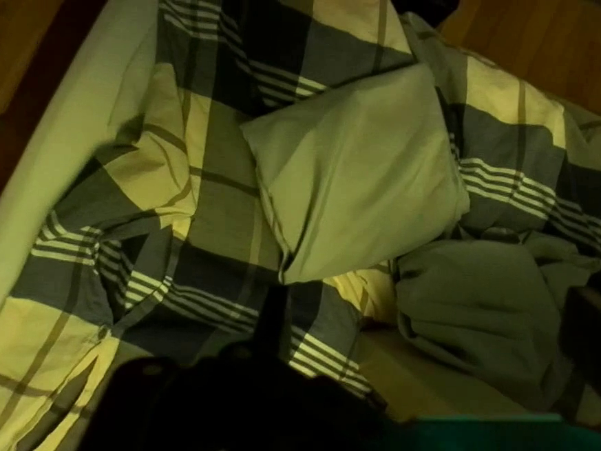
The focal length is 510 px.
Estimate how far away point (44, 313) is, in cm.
48.8
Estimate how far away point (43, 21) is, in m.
1.060
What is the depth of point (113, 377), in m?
0.106
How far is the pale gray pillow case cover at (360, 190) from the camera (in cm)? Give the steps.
Actual size: about 18.0 cm
Edge pixels: (331, 90), (381, 261)
Size in the image = sqrt((381 - 331)^2 + (261 - 90)^2) = 178 px
Depth = focal length * actual size / size in the image = 510 * 18.0 / 178 = 51.6 cm
